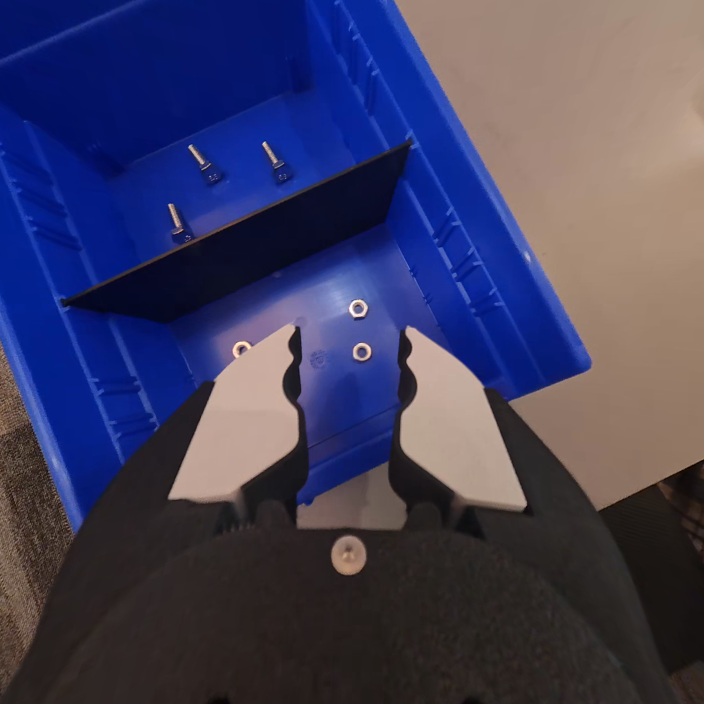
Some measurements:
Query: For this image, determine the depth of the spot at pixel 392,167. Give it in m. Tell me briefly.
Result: Around 0.166 metres.
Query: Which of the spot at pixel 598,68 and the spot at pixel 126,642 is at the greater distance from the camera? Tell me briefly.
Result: It would be the spot at pixel 598,68.
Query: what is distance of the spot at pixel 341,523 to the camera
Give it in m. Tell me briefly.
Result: That's 0.215 metres.
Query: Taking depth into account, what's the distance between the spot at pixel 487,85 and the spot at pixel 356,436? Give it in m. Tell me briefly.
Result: Looks like 0.296 metres.
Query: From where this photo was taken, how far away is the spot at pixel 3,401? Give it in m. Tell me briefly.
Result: Depth: 0.994 metres.
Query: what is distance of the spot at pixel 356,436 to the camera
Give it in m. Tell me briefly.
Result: 0.208 metres or so.
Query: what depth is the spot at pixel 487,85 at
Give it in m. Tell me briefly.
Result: It's roughly 0.239 metres from the lens.
